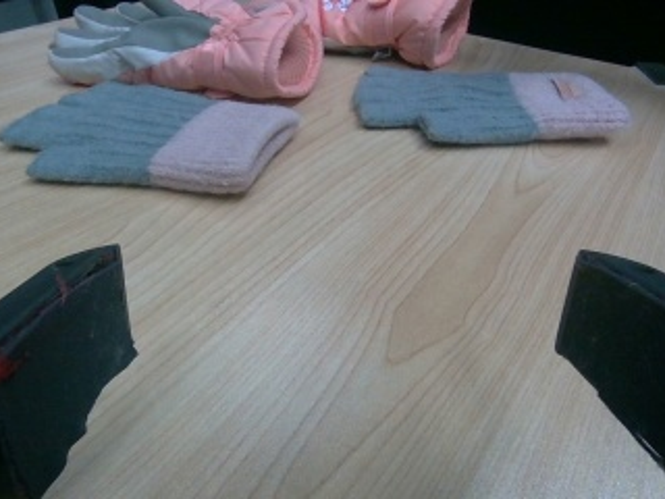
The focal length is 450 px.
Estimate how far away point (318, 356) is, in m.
0.149
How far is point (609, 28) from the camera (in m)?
0.392
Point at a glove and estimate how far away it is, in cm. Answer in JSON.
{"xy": [121, 134], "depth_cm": 24.5}
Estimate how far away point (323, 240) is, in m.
0.195
